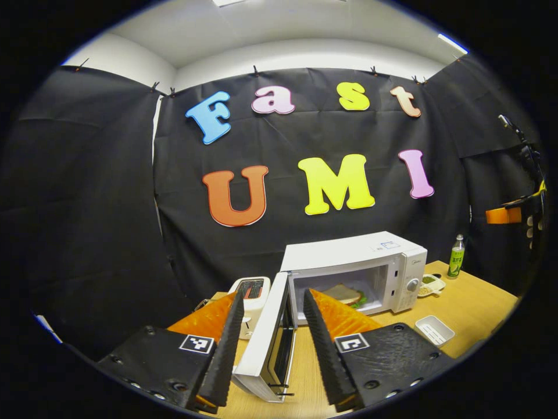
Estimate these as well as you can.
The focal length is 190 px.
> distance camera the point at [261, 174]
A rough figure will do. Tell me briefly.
I'd estimate 34 in.
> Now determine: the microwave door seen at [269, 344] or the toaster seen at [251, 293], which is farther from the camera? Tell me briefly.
The toaster is more distant.
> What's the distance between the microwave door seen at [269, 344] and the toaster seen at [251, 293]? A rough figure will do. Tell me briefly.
roughly 12 in
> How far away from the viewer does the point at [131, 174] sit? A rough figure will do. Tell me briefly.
26 in, roughly.
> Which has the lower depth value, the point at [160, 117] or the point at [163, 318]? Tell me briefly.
That's the point at [163, 318].
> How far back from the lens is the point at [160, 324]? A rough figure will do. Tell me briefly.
24 in or so.
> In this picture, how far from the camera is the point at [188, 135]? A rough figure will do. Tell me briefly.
Roughly 34 in.
